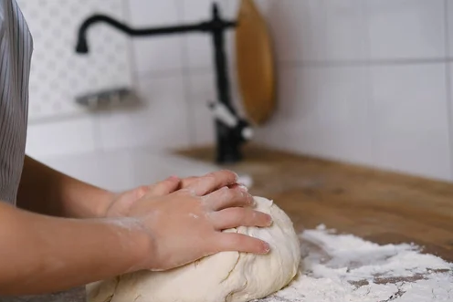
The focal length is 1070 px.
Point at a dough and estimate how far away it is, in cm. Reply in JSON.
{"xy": [210, 275], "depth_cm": 102.6}
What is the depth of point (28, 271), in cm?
92.0
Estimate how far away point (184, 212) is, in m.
1.019
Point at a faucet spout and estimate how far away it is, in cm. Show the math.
Pixel: (145, 32)
Opposite edges: (79, 32), (235, 25)
Size in the image = sqrt((235 - 79)^2 + (32 - 25)^2) = 156 px
Physical size ≈ 26.1 cm
Distance from the camera = focal length * physical size / size in the image = 1070 * 26.1 / 156 = 179.0 cm
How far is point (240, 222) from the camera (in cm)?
103.9
